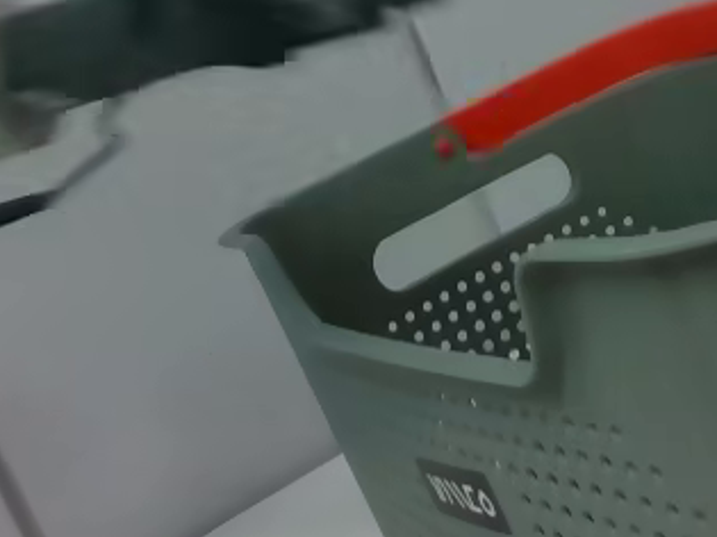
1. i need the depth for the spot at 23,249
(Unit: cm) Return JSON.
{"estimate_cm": 81.1}
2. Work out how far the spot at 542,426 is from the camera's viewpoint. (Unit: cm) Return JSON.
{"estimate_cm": 37.4}
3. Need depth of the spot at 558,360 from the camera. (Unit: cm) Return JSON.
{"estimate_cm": 34.6}
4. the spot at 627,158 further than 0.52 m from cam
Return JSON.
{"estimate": true}
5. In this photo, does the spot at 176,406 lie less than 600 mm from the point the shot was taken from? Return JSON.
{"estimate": false}
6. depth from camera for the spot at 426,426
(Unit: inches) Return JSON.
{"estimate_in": 17.6}
